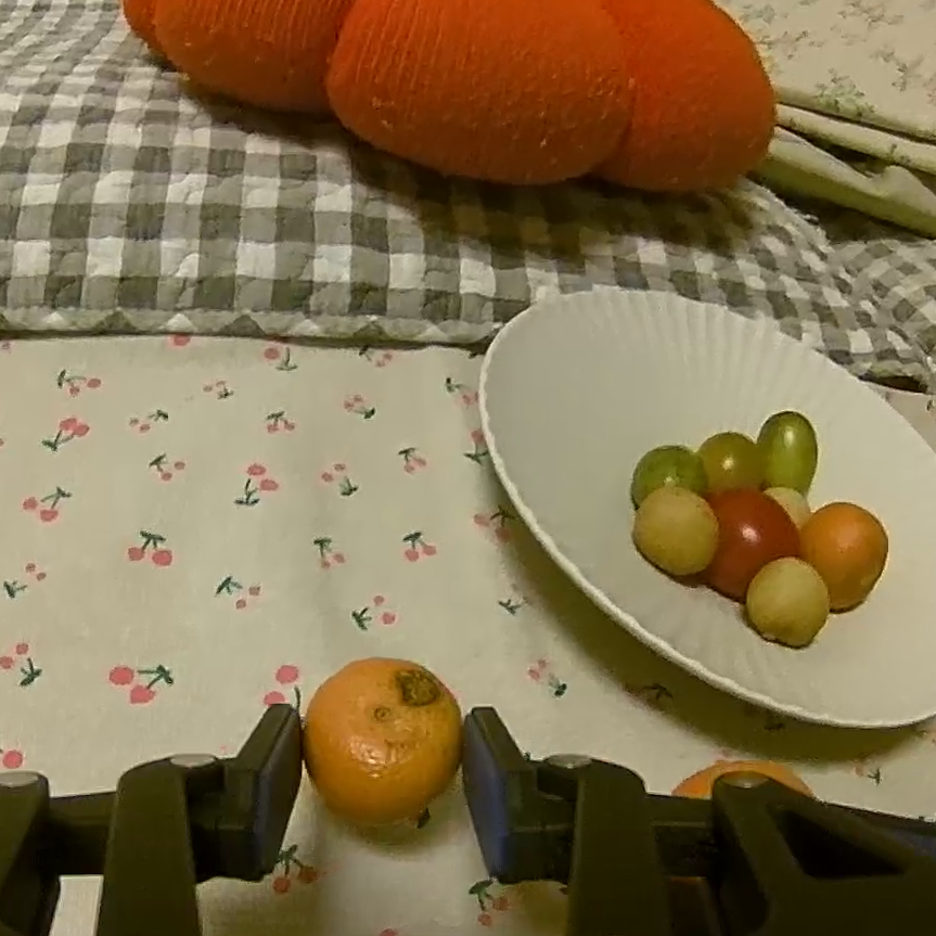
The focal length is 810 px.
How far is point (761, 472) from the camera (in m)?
0.283
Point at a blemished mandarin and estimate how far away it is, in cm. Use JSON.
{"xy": [381, 742], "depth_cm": 14.9}
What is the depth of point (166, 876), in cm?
7.5
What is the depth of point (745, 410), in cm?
31.7
